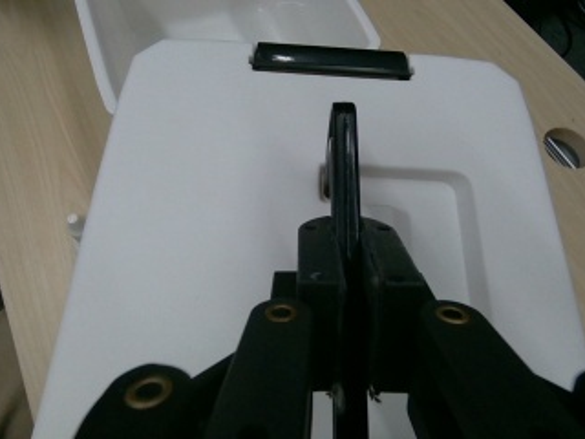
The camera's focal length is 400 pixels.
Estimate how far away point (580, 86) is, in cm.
44.8
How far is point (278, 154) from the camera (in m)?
0.155
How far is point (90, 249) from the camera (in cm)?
11.8
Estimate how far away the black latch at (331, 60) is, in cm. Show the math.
True size ≈ 6.8 cm
Edge pixels: (253, 56), (410, 66)
Size in the image = √((410 − 253)² + (66 − 56)²) = 157 px
Distance from the camera = focal length × true size / size in the image = 400 × 6.8 / 157 = 17.3 cm
